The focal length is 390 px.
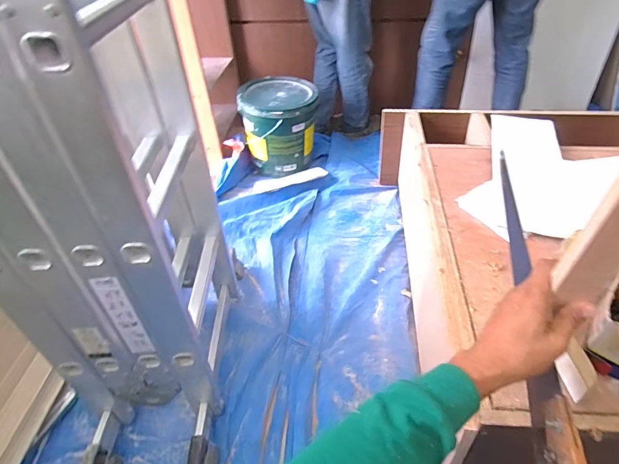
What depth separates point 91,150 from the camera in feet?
1.542

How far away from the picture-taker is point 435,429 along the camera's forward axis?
1.222 ft

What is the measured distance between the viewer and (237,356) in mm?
1044

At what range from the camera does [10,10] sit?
0.368m

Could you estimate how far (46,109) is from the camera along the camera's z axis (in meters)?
0.440

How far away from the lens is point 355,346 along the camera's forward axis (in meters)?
1.034

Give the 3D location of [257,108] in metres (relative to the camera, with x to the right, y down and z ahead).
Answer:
(-0.181, -0.444, 1.398)

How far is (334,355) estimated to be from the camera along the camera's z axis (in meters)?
1.015

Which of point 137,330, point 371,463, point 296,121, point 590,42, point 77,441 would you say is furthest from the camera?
point 590,42

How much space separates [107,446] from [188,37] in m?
1.155

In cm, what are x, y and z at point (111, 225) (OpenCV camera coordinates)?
(-26.4, -1.1, 55.0)

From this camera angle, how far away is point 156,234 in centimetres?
58.1

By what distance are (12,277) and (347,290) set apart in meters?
0.783

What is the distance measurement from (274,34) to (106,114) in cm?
147.1

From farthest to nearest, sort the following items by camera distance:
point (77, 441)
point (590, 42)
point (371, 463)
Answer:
point (590, 42) > point (77, 441) > point (371, 463)

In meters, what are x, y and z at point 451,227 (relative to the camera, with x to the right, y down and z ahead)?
(0.317, -0.012, 0.853)

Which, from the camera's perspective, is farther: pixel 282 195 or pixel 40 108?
pixel 282 195

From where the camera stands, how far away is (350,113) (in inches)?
67.90

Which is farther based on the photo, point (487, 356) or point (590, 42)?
point (590, 42)

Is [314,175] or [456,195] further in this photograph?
[314,175]

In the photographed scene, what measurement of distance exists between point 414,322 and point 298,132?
83.1cm

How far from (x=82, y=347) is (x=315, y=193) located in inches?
35.84

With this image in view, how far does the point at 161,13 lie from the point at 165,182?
28.3 centimetres
